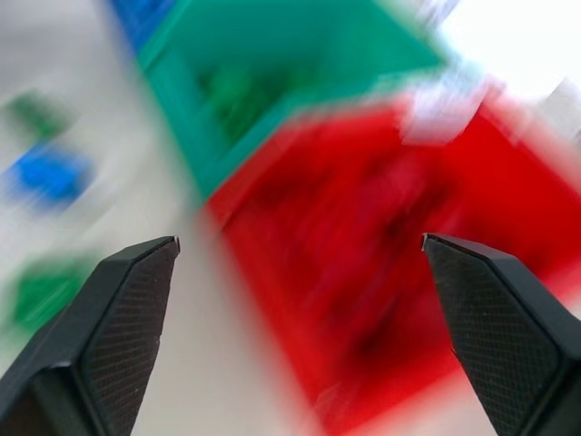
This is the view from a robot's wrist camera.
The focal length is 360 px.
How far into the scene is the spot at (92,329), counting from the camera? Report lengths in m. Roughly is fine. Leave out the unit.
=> 0.06
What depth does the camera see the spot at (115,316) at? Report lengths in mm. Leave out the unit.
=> 63
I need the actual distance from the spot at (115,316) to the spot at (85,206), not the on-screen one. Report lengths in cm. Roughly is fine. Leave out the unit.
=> 17
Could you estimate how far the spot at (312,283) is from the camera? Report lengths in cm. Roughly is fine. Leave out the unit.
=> 17
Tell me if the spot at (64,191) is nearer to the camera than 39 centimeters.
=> Yes.
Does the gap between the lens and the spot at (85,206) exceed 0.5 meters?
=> No.
